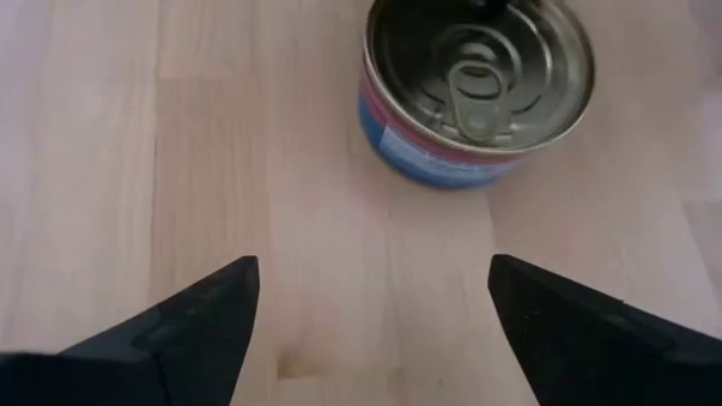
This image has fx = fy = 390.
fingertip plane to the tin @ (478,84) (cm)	5.1
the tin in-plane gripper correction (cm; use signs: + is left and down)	(-3.9, -5.1)
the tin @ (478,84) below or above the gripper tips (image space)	above
